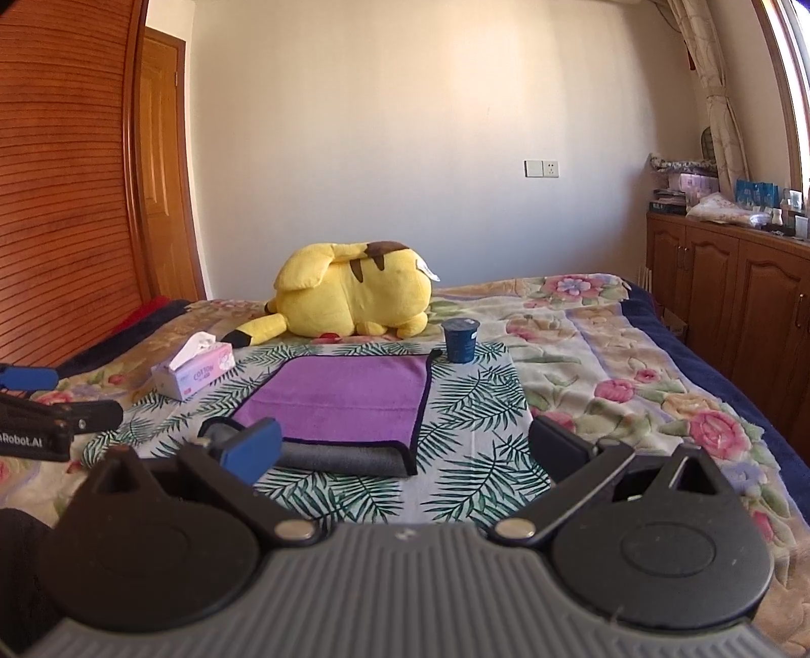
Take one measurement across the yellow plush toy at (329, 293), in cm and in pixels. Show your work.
Actual span ≈ 21.3 cm
Endpoints: (327, 243), (332, 333)
Span in the image = √((332 − 327)² + (333 − 243)²) = 90 px
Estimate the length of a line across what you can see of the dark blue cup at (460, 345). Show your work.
Actual span ≈ 7.9 cm
Endpoints: (460, 318), (460, 363)
Span in the image = 363 − 318 = 45 px
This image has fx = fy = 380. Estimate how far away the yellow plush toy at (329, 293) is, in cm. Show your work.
Depth = focal length × actual span ÷ span in the image = 380 × 21.3 ÷ 90 = 89.9 cm
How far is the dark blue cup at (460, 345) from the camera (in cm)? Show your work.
Depth = focal length × actual span ÷ span in the image = 380 × 7.9 ÷ 45 = 66.7 cm
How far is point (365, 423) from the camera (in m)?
0.483
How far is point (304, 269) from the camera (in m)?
0.820
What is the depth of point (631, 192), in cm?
152.5
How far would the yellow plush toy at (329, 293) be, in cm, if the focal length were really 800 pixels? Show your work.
Depth = focal length × actual span ÷ span in the image = 800 × 21.3 ÷ 90 = 189.3 cm
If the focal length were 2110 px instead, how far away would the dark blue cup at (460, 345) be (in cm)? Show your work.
Depth = focal length × actual span ÷ span in the image = 2110 × 7.9 ÷ 45 = 370.4 cm
